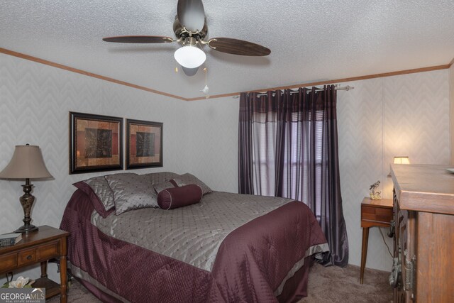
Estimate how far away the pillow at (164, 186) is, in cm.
309.2
